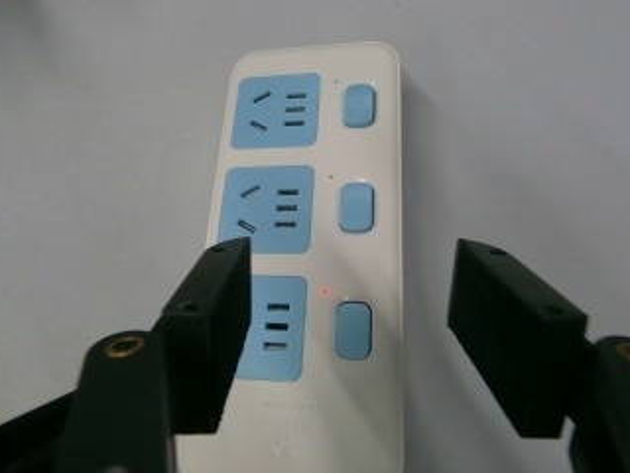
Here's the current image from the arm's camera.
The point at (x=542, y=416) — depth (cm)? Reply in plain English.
The range from the camera to the point at (x=542, y=416) is 7.4 centimeters.
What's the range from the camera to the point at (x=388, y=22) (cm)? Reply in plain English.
From the lens, the point at (x=388, y=22) is about 21.3 centimeters away.
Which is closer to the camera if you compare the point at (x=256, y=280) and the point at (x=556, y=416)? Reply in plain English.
Comparing how far the point at (x=256, y=280) and the point at (x=556, y=416) are from the camera, the nearer is the point at (x=556, y=416).
